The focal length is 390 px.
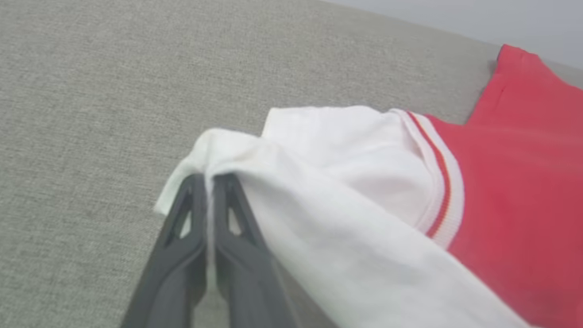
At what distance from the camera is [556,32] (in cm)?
62.8

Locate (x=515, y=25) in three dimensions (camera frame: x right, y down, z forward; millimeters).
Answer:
(331, -208, 621)

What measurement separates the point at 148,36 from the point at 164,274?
0.779 ft

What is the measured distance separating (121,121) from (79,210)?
0.059 m

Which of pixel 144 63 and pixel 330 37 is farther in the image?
pixel 330 37

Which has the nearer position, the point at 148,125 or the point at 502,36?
the point at 148,125

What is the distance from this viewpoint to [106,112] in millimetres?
201

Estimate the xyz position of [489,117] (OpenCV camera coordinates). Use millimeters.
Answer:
(144, -35, 308)

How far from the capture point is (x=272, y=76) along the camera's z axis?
10.51 inches

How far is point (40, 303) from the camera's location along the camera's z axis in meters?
0.133

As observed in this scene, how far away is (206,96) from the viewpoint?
0.233 m

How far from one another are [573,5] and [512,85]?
14.47 inches

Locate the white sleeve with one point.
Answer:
[359,232]

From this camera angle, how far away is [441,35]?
16.32 inches

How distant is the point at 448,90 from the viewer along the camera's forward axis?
12.50 inches

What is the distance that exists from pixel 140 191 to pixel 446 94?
24.1 centimetres

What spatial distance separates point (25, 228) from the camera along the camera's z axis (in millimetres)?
147

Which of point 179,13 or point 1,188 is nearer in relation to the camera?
point 1,188
